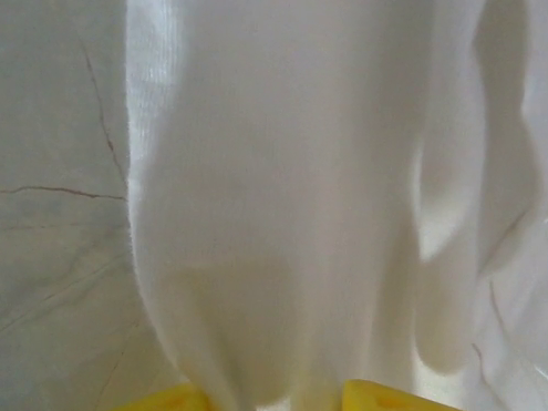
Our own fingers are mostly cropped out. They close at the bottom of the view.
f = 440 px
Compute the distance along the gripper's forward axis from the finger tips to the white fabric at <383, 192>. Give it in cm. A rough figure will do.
3 centimeters
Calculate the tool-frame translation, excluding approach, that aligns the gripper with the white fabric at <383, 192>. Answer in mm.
right 24 millimeters, then up 38 millimeters
